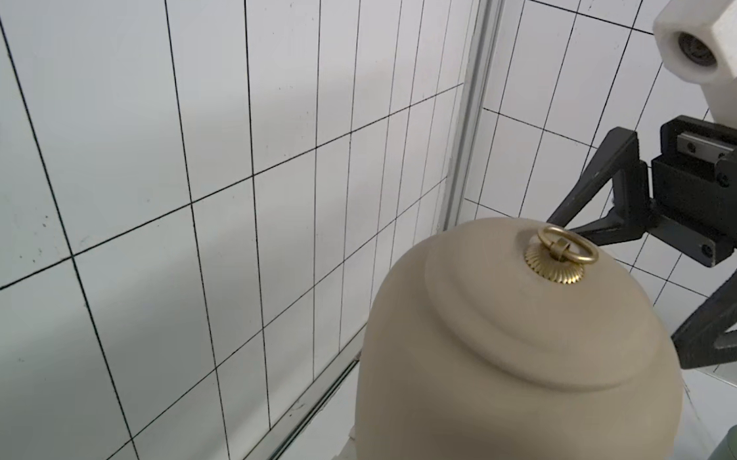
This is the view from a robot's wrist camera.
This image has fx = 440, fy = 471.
When point (606, 57) and point (299, 198) are compared by distance to the camera, the closer is point (299, 198).
Looking through the camera, point (79, 251) is about 278 mm away.
The range from the camera to point (169, 399) is 373 mm.
The 3D distance between point (644, 88) and point (79, 251) comes to 651 mm.
Of point (227, 29) and point (381, 222), the camera is closer to point (227, 29).
A string stretched from point (606, 57) to point (169, 399) would measure 638 mm.
The distance between the lens and point (644, 88) is 570 mm.
